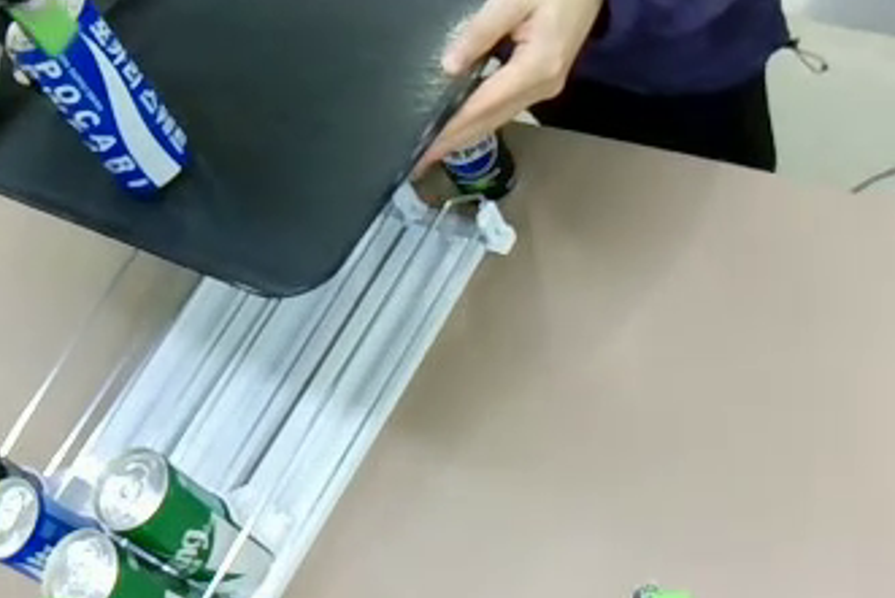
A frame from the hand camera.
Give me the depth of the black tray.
624 millimetres
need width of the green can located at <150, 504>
45 millimetres
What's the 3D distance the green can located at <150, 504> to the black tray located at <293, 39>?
310 millimetres
